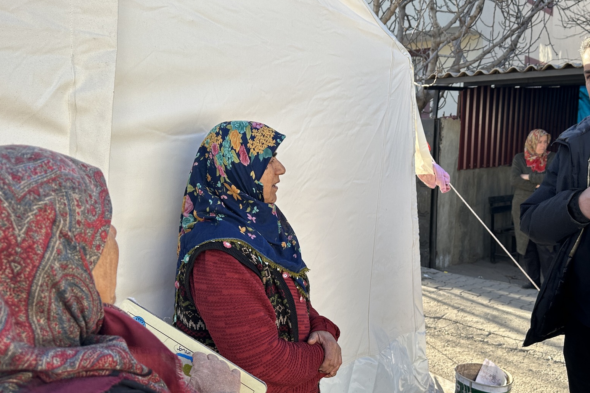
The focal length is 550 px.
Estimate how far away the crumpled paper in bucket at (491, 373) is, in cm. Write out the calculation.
Opposite edges: (475, 379), (507, 379)
True span ≈ 18.3 cm
Span in pixels = 507 - 475 = 32 px
Distance = focal length × true span / span in pixels = 550 × 18.3 / 32 = 314.5 cm
